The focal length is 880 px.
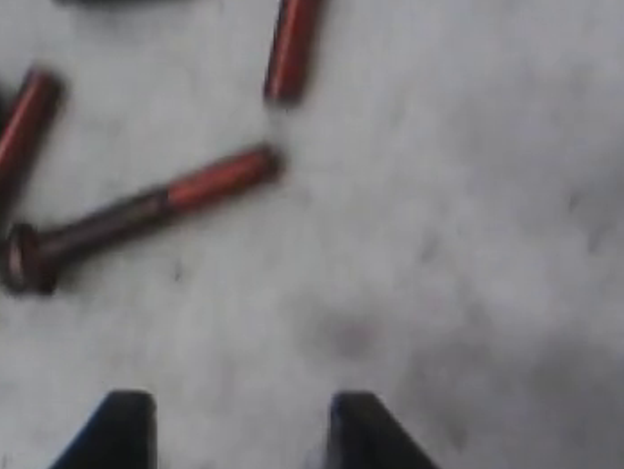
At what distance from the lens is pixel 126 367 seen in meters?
0.216

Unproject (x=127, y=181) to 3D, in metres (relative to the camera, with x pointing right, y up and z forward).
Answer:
(-0.046, 0.013, 0.217)

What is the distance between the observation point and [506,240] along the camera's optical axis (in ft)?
0.666

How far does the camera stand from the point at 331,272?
20.9 cm

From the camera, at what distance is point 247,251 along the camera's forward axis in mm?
212

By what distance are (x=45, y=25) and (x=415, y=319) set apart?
11.9cm

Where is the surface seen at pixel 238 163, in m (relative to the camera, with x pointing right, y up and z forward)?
(-0.017, 0.017, 0.206)

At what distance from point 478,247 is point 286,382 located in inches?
2.15

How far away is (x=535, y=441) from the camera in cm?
20.1

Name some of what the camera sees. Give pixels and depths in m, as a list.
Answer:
- slanted bolt [138, 219]: 0.209 m

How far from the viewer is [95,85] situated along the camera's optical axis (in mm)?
219

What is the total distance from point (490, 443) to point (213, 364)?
0.218 ft

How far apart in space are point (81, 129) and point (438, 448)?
4.58 inches

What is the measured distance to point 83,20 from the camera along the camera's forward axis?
0.722 ft

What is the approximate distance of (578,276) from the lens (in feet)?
0.657
